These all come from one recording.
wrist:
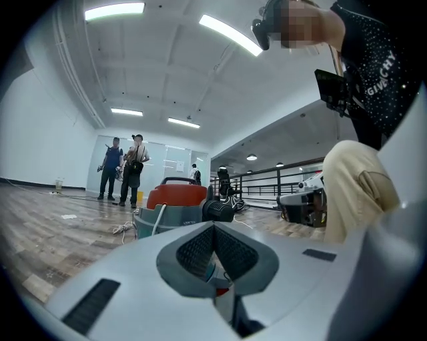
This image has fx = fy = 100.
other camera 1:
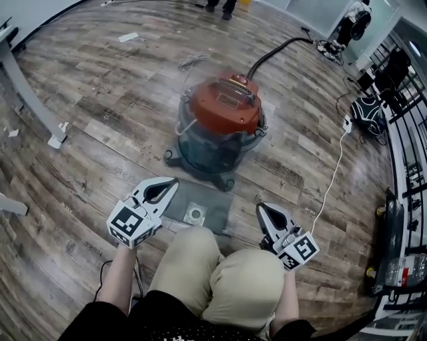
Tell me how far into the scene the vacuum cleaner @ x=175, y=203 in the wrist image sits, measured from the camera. It's roughly 0.9 ft from the lens.
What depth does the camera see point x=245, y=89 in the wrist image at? Its depth is about 9.6 ft.
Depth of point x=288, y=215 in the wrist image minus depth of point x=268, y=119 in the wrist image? Close to -7.1 ft.
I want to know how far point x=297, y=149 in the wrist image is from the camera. It's roughly 17.8 ft from the lens.
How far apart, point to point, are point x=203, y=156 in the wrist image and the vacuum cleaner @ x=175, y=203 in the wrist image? I get 16.3 ft.
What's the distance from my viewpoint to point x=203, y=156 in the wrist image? It's 16.9 ft away.
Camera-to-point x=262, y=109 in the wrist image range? The camera is 8.6 ft from point x=262, y=109 in the wrist image.
